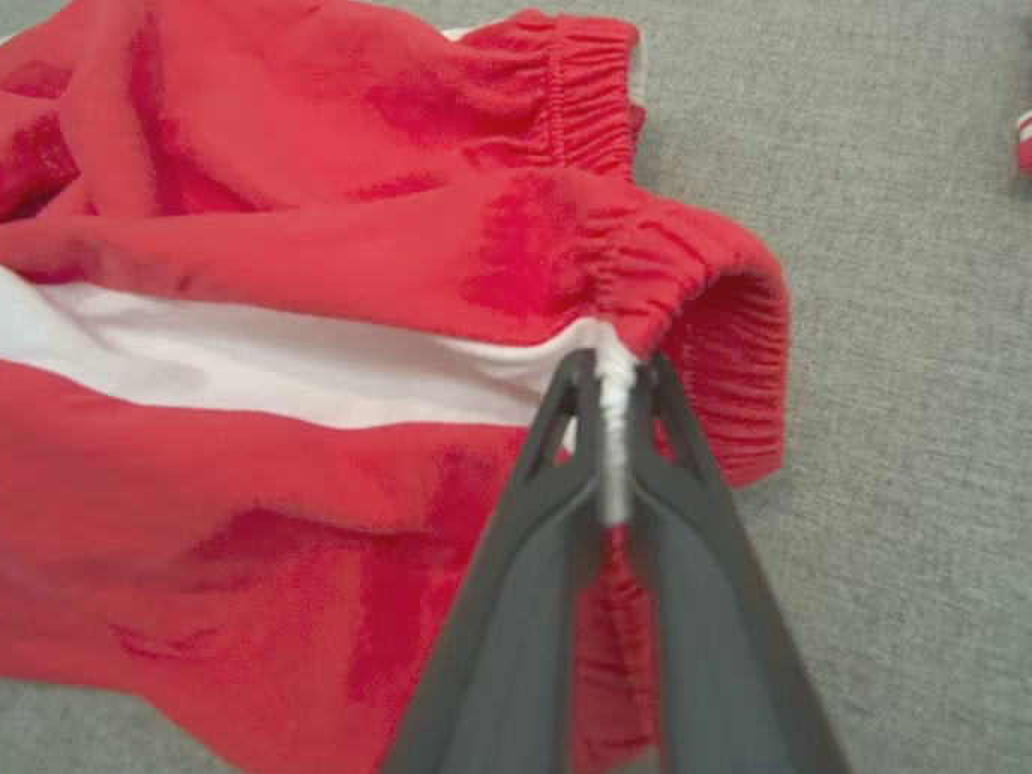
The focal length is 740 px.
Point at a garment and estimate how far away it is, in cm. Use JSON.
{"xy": [90, 437], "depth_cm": 12.5}
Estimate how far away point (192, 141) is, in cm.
18.1
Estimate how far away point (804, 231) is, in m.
0.168
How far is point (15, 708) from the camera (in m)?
0.156
